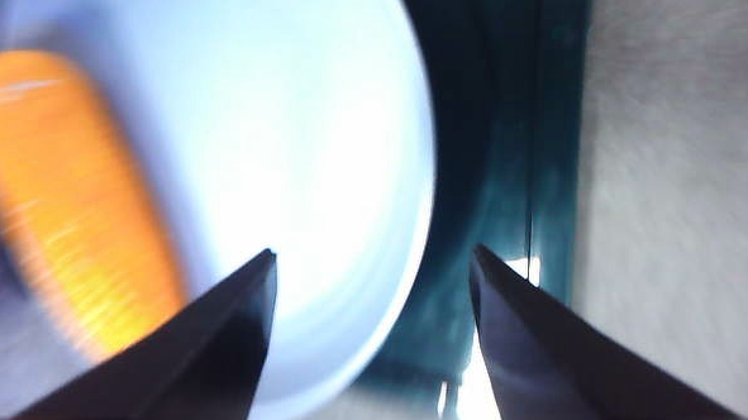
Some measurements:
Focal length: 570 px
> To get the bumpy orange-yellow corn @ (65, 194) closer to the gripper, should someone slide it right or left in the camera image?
right
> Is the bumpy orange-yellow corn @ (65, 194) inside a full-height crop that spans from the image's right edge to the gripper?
no
